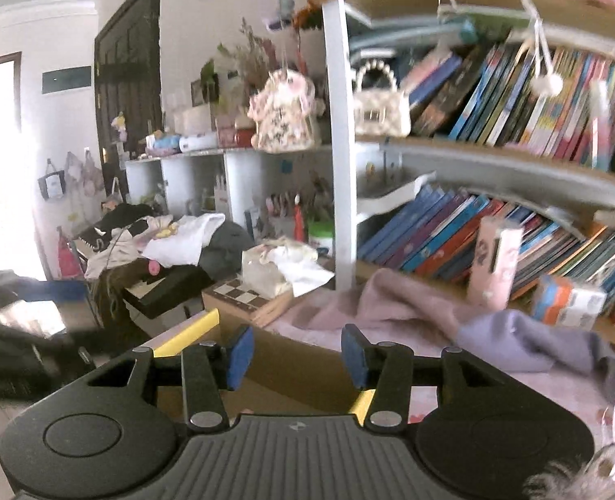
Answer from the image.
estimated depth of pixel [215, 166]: 48 inches
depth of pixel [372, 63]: 19 inches
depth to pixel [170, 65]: 47 inches
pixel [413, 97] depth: 20 inches
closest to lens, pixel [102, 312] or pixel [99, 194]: Pixel [102, 312]
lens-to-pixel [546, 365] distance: 14 inches
